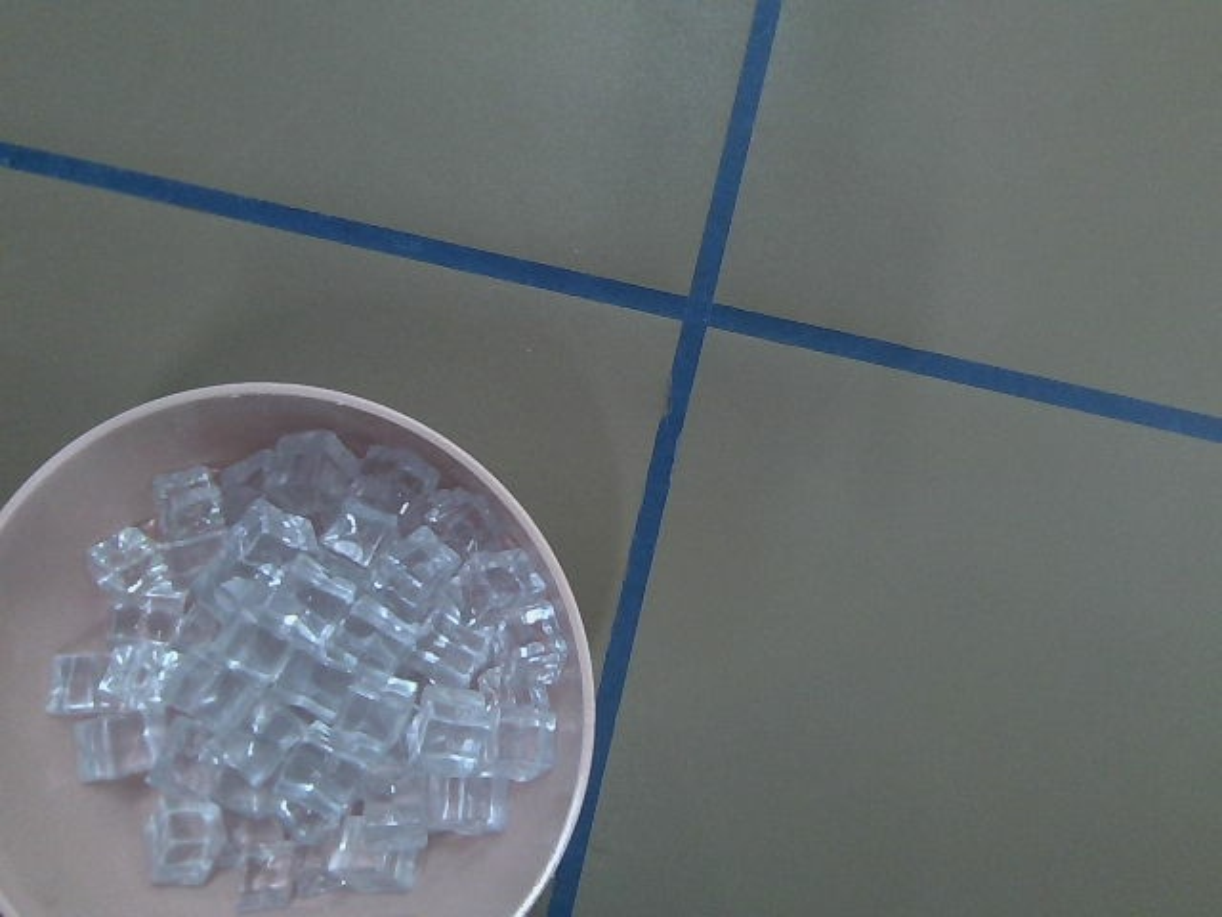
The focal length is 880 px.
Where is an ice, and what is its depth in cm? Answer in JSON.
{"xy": [184, 831], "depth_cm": 31.6}
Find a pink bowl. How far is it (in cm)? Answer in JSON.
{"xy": [69, 835], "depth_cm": 30.1}
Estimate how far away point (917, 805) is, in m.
0.368
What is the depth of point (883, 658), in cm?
36.7
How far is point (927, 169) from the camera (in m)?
0.364
